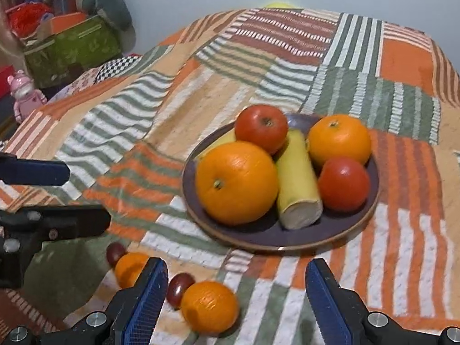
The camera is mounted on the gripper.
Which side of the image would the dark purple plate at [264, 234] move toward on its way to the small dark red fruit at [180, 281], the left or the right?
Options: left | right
left
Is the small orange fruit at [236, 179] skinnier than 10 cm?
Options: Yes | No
Yes
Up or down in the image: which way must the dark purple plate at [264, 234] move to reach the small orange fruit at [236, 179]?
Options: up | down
up
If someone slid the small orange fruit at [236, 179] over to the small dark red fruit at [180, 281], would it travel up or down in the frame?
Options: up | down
down
